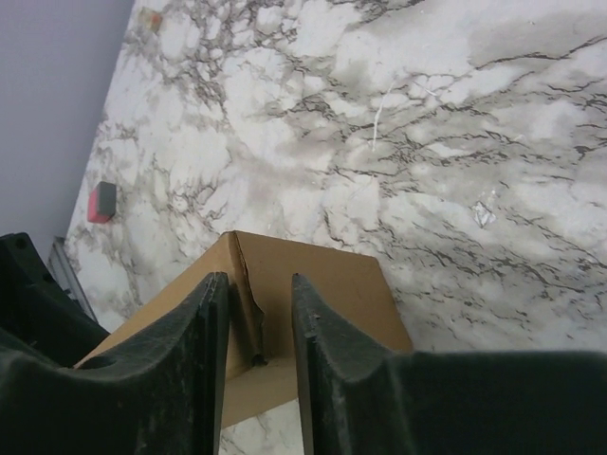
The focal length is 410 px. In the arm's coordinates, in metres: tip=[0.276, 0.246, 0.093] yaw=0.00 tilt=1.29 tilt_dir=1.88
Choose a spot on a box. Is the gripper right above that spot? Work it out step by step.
Box: at (260, 260)
Going straight down, the gripper lands at: (265, 282)
Gap right in the image ~ -0.003 m
Gap up in the image ~ 0.009 m
Image right, in the arm's axes = (cos(yaw), sin(yaw)) = (cos(0.00), sin(0.00)) = (1.000, 0.000)
Image up, in the arm's axes = (-sin(yaw), cos(yaw)) = (0.000, 1.000)
Move = gap right * image right + gap up * image up = -0.003 * (1.000, 0.000) + 0.009 * (0.000, 1.000) = (-0.003, 0.009) m
New position = tip + move = (0.276, 0.246) + (-0.003, 0.009) = (0.273, 0.255) m
Length of the move = sqrt((-0.003)**2 + 0.009**2) = 0.009 m
Lined up (within 0.02 m)? 0.009 < 0.02, so yes
